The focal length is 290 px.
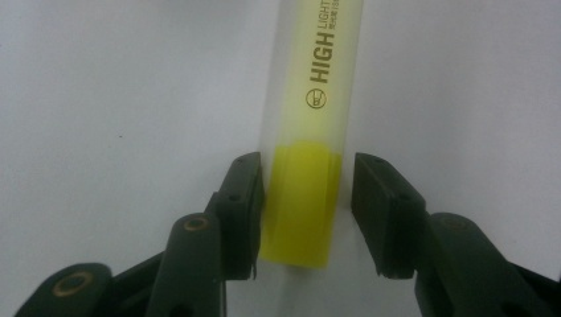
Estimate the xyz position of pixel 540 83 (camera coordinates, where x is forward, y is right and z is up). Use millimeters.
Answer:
(117, 107, 30)

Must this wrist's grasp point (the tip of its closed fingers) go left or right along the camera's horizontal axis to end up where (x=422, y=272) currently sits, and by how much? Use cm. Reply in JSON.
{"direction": "right", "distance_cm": 2.4}

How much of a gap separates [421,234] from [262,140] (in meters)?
0.064

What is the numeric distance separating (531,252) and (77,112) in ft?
0.598

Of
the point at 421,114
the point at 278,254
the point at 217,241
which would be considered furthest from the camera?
the point at 421,114

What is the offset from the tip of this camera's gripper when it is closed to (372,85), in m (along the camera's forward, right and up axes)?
(0.002, 0.027, 0.036)

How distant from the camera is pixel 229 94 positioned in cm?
11.3

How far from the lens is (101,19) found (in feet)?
0.378

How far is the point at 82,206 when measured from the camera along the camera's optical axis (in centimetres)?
10.6

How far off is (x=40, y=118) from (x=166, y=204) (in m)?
0.060

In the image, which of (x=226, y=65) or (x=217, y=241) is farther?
(x=226, y=65)

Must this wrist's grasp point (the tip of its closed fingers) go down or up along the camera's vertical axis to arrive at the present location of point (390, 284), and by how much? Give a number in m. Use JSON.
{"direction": "down", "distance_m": 0.040}

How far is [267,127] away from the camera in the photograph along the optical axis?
4.39 inches

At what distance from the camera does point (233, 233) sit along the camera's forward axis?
69mm

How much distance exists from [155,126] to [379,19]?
0.100 meters

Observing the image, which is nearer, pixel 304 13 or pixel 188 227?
pixel 188 227

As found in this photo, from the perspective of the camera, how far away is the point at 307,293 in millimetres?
104

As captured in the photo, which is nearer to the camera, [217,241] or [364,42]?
[217,241]

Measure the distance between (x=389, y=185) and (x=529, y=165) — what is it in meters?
0.080

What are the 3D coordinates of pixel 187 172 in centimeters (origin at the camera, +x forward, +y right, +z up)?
(10.9, -3.5, -0.5)

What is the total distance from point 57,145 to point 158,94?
43mm

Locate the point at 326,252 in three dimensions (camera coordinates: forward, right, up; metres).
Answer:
(0.095, 0.015, -0.032)

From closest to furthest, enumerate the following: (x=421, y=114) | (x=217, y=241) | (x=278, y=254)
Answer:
(x=217, y=241) < (x=278, y=254) < (x=421, y=114)

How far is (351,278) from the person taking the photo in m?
0.105

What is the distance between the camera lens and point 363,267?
0.106m

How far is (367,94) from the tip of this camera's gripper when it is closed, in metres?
0.040

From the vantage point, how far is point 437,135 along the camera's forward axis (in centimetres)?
11.3
